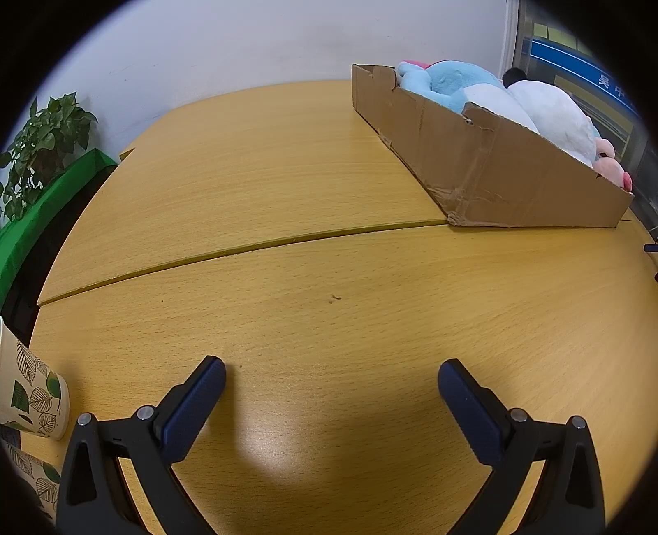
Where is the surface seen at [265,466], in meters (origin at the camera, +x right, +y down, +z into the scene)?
(-0.032, 0.090, 0.098)

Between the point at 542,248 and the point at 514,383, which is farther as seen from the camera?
the point at 542,248

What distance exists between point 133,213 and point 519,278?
40.0 cm

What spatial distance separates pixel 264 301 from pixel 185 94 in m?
0.874

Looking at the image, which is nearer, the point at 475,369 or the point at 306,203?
the point at 475,369

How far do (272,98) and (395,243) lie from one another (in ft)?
1.808

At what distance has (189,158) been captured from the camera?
289mm

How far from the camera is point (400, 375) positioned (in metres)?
0.129

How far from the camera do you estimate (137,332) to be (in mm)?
140

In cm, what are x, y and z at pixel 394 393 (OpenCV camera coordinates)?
(3.4, 5.8, 12.3)

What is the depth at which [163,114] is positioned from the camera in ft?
1.902

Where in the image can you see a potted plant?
[41, 140]

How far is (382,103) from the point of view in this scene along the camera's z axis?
257 mm

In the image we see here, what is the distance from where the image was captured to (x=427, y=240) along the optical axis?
0.189 meters

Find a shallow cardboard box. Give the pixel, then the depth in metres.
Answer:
(485, 173), 0.149 metres

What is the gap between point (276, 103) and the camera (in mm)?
440

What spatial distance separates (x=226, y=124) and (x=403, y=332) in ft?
1.511

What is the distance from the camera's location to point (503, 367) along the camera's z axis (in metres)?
0.130

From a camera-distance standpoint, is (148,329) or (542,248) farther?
(542,248)
